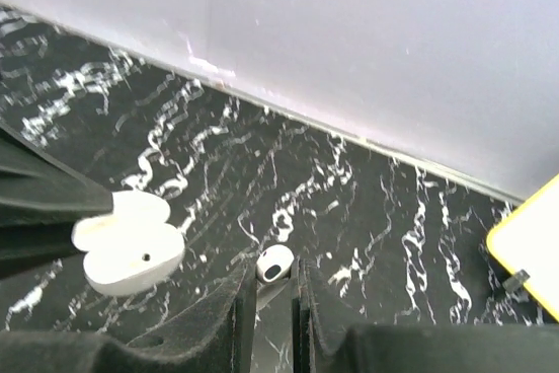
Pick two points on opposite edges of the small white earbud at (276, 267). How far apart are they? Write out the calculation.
Physical span: about 1.2 cm
Endpoints: (262, 253), (285, 276)
Span in pixels = sqrt((285 - 262)^2 + (276 - 253)^2) = 33 px
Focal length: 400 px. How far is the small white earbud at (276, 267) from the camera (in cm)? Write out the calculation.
Depth = focal length * physical span / span in pixels = 400 * 1.2 / 33 = 14.5 cm
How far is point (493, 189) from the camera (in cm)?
57.5
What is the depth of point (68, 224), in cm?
20.2
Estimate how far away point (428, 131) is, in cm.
56.6
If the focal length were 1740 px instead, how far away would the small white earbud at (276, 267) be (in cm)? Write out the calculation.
Depth = focal length * physical span / span in pixels = 1740 * 1.2 / 33 = 63.3 cm
